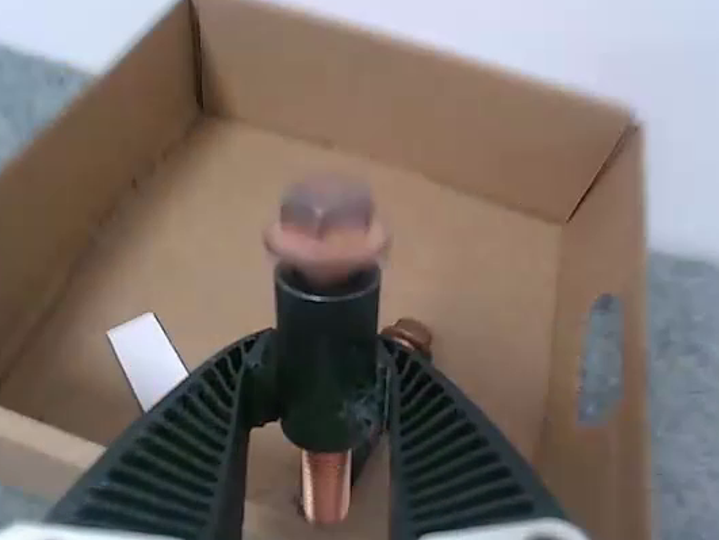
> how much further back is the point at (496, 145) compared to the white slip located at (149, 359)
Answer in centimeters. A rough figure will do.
4 cm
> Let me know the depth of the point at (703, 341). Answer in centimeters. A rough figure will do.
28 cm
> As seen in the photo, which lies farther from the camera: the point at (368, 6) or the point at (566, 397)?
the point at (368, 6)
